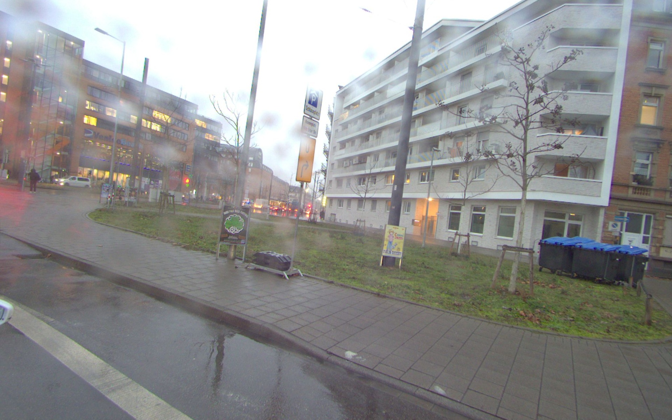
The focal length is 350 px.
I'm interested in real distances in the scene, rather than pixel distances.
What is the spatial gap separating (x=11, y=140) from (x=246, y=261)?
85.8 meters

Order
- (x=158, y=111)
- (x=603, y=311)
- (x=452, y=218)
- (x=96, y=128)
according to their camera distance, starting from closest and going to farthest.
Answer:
1. (x=603, y=311)
2. (x=158, y=111)
3. (x=452, y=218)
4. (x=96, y=128)

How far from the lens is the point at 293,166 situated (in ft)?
23.1

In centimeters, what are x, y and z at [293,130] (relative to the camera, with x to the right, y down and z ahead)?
(-89, -171, 691)

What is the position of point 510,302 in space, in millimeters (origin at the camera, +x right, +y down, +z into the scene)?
(3591, 1656, 7170)

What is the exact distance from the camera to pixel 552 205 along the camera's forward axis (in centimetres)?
2430

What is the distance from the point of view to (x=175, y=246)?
356 inches

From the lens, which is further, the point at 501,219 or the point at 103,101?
the point at 103,101

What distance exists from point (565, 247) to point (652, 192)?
1496 centimetres

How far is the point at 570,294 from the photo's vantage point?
9271 millimetres

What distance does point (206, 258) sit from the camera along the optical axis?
8.13m

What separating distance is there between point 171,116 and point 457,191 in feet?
76.9

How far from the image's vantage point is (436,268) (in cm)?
1108

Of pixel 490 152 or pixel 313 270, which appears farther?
pixel 313 270

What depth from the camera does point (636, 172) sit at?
75.3 ft

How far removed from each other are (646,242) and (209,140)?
28.1 m

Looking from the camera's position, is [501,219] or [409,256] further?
[501,219]

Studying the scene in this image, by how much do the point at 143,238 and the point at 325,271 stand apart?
17.8 feet

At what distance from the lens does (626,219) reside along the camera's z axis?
21.2m

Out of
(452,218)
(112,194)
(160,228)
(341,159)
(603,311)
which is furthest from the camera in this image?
(341,159)

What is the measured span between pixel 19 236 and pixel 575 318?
40.7ft

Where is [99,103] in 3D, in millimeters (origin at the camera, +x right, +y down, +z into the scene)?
(-54543, -25748, 79332)

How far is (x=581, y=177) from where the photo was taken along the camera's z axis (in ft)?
83.6
